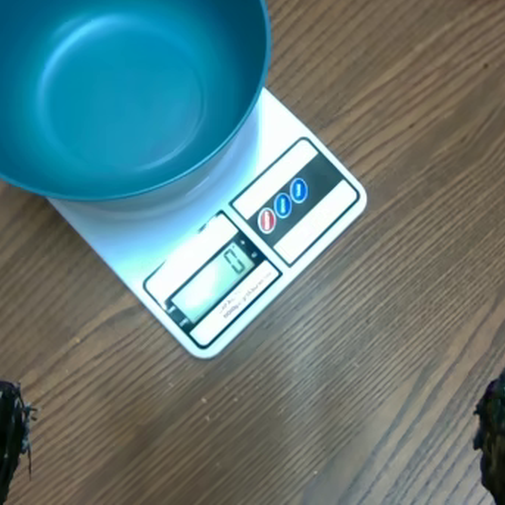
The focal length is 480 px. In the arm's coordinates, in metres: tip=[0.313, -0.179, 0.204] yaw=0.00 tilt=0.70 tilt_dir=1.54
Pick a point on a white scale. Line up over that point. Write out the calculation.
White scale: at (205, 252)
Where the gripper would land: (246, 375)
Offset right in the image ≈ -0.026 m
Offset up in the image ≈ 0.074 m
Image right, in the arm's axes = (cos(yaw), sin(yaw)) = (cos(0.00), sin(0.00)) = (1.000, 0.000)
Image up, in the arm's axes = (-sin(yaw), cos(yaw)) = (0.000, 1.000)
Move = offset right × image right + offset up × image up = -0.026 × (1.000, 0.000) + 0.074 × (0.000, 1.000) = (-0.026, 0.074) m
Goal = tip + move = (0.313, -0.179) + (-0.026, 0.074) = (0.287, -0.105) m
Length of the move = √((-0.026)² + 0.074²) = 0.078 m
Already lined up (within 0.02 m)? 0.078 ≥ 0.02, so no
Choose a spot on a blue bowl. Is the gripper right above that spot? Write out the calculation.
Blue bowl: at (97, 69)
Where the gripper would land: (246, 375)
Offset right in the image ≈ -0.095 m
Offset up in the image ≈ 0.184 m
Image right, in the arm's axes = (cos(yaw), sin(yaw)) = (cos(0.00), sin(0.00)) = (1.000, 0.000)
Image up, in the arm's axes = (-sin(yaw), cos(yaw)) = (0.000, 1.000)
Move = offset right × image right + offset up × image up = -0.095 × (1.000, 0.000) + 0.184 × (0.000, 1.000) = (-0.095, 0.184) m
Goal = tip + move = (0.313, -0.179) + (-0.095, 0.184) = (0.218, 0.005) m
Length of the move = √((-0.095)² + 0.184²) = 0.207 m
Lined up (within 0.02 m)? 0.207 ≥ 0.02, so no
